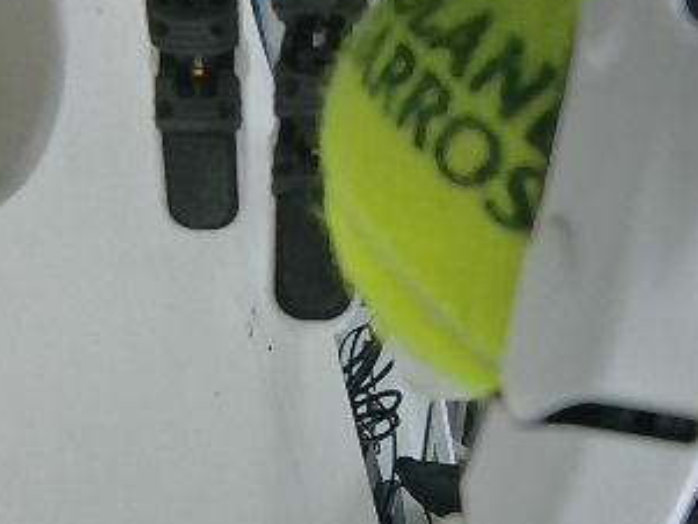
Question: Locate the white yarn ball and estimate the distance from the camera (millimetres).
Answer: not found

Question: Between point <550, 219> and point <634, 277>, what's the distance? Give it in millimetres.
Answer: around 9 mm

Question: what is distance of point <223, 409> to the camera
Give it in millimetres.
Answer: around 547 mm

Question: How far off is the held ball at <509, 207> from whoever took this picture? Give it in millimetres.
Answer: around 97 mm

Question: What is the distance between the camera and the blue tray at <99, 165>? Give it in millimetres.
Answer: not visible

